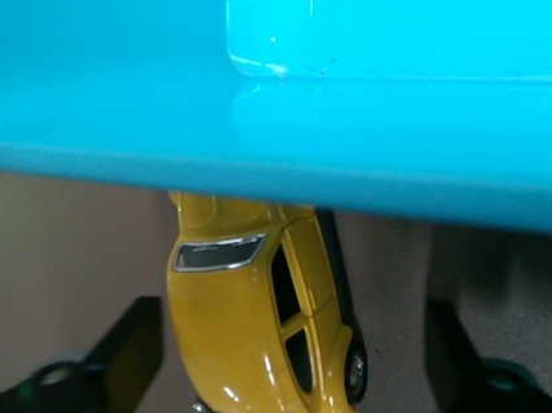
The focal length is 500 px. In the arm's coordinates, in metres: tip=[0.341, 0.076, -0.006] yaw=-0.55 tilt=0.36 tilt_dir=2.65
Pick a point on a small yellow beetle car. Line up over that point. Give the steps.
Small yellow beetle car: at (266, 328)
Where the gripper would land: (294, 333)
Error right in the picture: about 0.005 m (measured parallel to the ground, though from here the point appears left of the landing spot)
Error up in the picture: about 0.016 m
Picture right, in the arm's axes = (cos(yaw), sin(yaw)) = (cos(-0.55), sin(-0.55)) = (0.853, -0.523)
Picture up, in the arm's axes = (-sin(yaw), cos(yaw)) = (0.523, 0.853)
Move = error right * picture right + error up * picture up = 0.005 * (0.853, -0.523) + 0.016 * (0.523, 0.853) = (0.013, 0.011) m
Target = tip + move = (0.341, 0.076) + (0.013, 0.011) = (0.354, 0.087) m
Distance to move = sqrt(0.013^2 + 0.011^2) = 0.017 m
Lined up already (within 0.02 m)? 0.017 < 0.02, so yes
